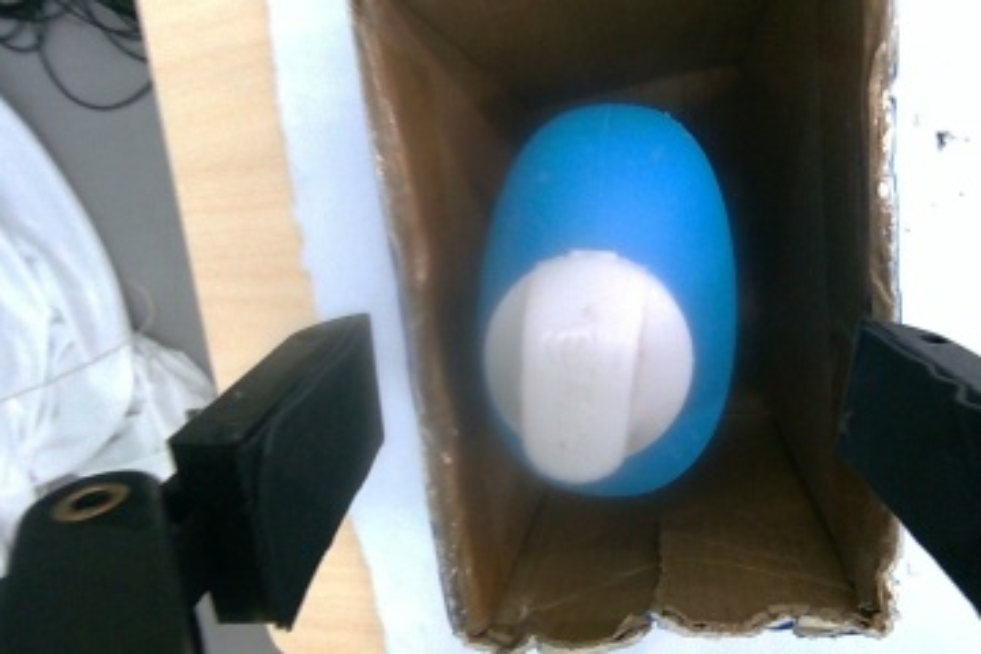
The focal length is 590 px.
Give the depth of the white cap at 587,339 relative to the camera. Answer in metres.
The camera is separated from the white cap at 587,339 by 0.082 m.
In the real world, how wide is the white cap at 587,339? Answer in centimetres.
The span of the white cap at 587,339 from edge to edge is 3.1 cm.
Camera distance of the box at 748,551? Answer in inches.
The box at 748,551 lies at roughly 5.9 in from the camera.
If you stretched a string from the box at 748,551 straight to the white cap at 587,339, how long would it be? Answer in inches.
The segment joining the box at 748,551 and the white cap at 587,339 has a length of 3.8 in.
